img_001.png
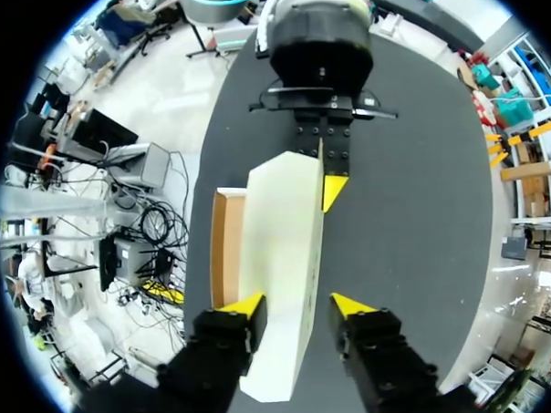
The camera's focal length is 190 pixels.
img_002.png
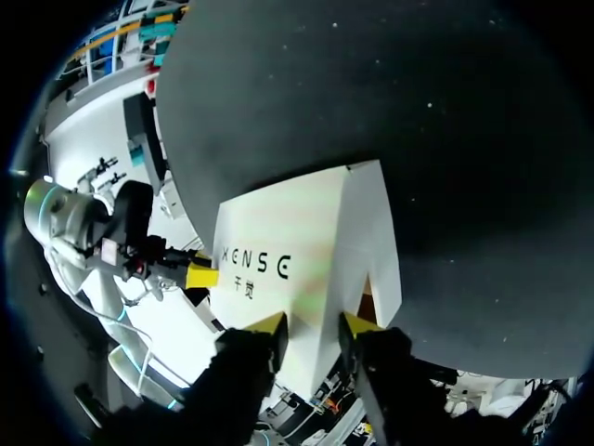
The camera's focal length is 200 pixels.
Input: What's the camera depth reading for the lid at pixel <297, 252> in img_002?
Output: roughly 12.0 cm
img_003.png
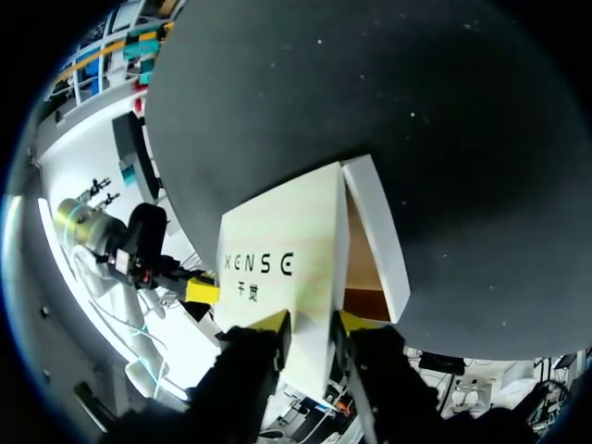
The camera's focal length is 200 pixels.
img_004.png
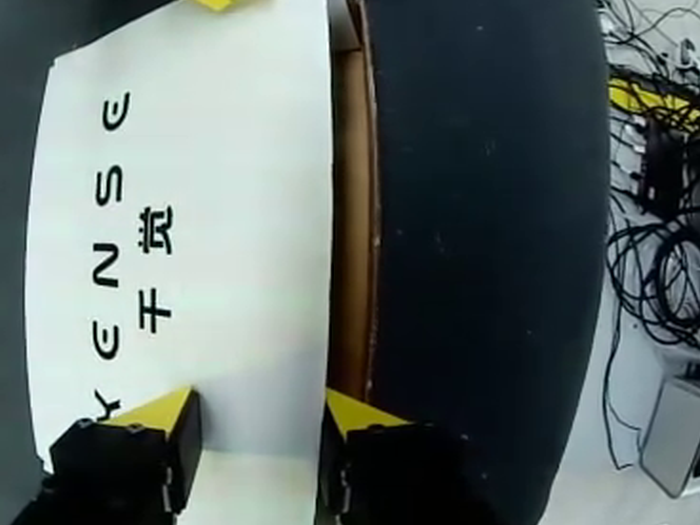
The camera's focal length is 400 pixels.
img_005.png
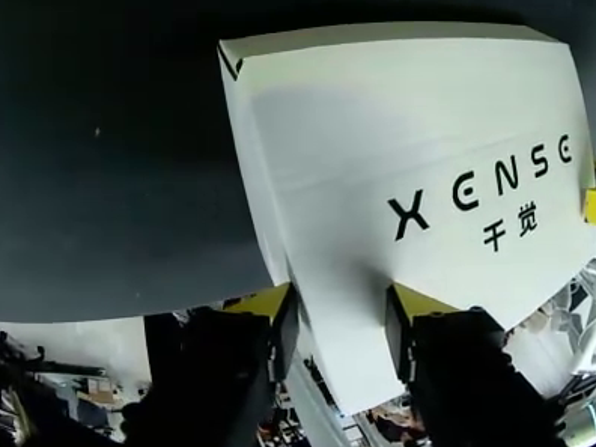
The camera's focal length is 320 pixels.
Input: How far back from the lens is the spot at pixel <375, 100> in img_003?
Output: roughly 10.3 cm
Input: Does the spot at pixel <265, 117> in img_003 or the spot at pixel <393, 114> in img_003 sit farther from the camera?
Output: the spot at pixel <265, 117> in img_003
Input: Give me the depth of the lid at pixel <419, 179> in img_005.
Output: roughly 10.8 cm
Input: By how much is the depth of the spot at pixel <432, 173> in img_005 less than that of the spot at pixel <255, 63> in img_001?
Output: 22.0 cm
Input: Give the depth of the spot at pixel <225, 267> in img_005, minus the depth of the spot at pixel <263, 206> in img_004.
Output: 14.2 cm
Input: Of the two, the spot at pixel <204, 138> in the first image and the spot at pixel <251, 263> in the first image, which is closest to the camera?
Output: the spot at pixel <251, 263> in the first image
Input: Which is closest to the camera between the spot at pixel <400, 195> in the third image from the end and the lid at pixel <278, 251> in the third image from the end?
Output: the spot at pixel <400, 195> in the third image from the end
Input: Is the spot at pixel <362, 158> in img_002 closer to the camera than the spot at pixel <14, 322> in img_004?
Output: yep
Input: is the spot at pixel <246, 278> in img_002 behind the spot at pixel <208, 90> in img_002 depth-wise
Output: nope
